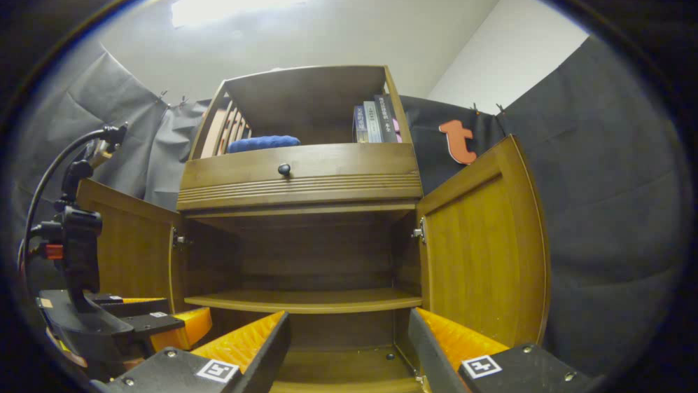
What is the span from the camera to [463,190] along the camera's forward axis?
0.985ft

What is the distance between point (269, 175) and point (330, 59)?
89.92 inches

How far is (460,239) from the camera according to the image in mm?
308

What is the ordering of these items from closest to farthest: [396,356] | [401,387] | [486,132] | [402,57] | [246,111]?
1. [401,387]
2. [396,356]
3. [246,111]
4. [486,132]
5. [402,57]

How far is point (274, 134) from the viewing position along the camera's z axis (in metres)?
0.99

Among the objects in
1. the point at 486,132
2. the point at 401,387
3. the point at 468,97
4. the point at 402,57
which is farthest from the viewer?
the point at 402,57

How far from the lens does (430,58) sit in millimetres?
1973

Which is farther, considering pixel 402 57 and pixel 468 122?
pixel 402 57

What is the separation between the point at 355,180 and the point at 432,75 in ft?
8.58

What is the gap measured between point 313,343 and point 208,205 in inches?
27.56

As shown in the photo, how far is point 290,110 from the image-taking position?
881 mm

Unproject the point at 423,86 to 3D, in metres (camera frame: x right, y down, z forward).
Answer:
(0.928, -1.612, 2.445)

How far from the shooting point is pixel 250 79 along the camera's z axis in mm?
682

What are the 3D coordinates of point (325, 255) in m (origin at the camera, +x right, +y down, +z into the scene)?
(-0.085, 0.244, 0.793)

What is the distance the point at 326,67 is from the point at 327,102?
19.4cm

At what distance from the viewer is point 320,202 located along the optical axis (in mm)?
454

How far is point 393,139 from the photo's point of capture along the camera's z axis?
2.035 feet

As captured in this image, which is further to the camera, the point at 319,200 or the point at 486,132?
the point at 486,132

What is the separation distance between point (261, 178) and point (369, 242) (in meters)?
0.51

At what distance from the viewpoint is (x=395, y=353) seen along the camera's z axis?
24.36 inches

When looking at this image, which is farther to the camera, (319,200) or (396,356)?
(396,356)

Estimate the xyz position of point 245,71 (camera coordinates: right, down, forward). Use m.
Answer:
(-1.143, -1.636, 1.981)

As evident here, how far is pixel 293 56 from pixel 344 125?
5.671ft
